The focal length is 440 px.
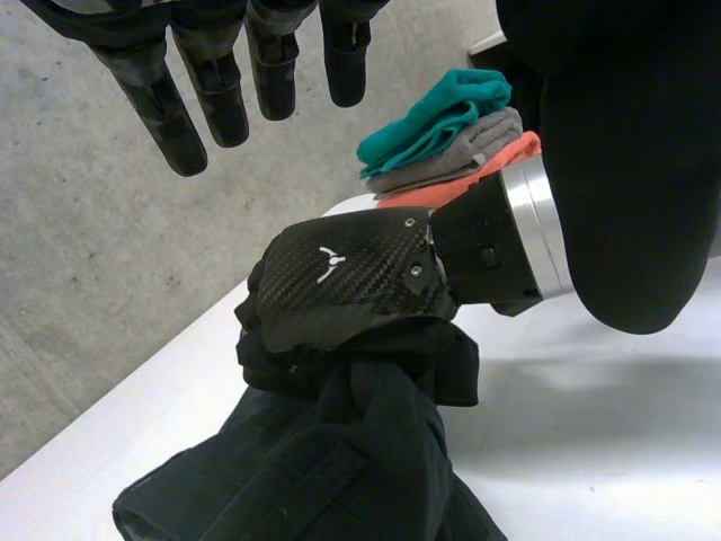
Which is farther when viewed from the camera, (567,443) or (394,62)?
(394,62)

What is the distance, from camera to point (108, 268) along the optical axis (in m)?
0.626

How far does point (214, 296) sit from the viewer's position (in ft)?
2.470

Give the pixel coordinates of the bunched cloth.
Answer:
[338,451]

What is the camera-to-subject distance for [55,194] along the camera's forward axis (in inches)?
22.86

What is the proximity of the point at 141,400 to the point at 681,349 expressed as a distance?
0.552m

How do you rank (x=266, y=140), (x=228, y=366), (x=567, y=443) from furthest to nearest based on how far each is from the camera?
(x=266, y=140) > (x=228, y=366) > (x=567, y=443)

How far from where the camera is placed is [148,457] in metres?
0.421

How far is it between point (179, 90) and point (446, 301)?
0.702 m

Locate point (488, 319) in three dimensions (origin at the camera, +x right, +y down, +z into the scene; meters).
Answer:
(0.111, 0.040, 0.387)

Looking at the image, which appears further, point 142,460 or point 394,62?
point 394,62

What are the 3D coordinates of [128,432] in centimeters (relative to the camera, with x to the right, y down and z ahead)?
(-25.5, 17.3, 48.1)

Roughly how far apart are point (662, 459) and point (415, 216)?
176 mm

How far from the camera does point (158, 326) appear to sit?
676 mm

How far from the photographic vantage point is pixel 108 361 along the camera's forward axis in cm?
61.7

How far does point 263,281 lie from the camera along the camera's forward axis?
214 mm

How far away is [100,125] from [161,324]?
0.302 m

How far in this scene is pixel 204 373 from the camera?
1.734 feet
